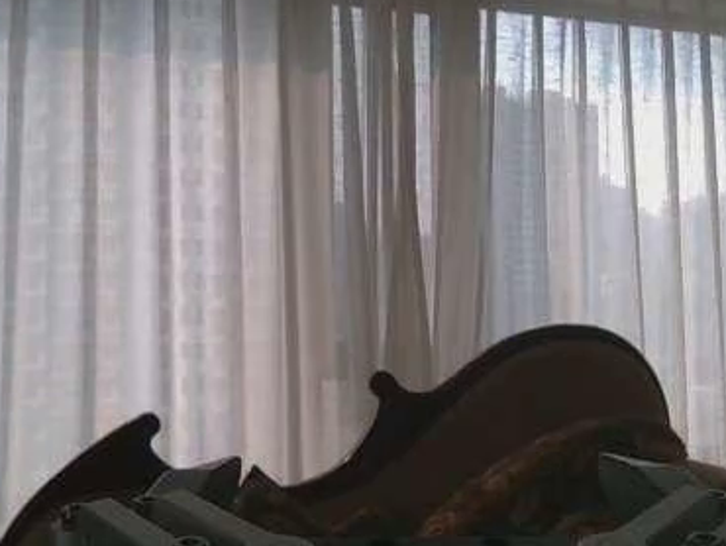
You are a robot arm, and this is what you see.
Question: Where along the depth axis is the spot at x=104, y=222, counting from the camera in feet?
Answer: Depth: 7.7 feet.

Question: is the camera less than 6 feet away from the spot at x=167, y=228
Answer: Nope.

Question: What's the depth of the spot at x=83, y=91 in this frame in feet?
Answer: The depth is 7.7 feet.

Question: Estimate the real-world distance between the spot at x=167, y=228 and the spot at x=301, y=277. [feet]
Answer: Somewhere around 1.4 feet.

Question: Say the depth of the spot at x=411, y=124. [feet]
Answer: The depth is 8.6 feet.

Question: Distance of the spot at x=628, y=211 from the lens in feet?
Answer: I'd say 9.3 feet.

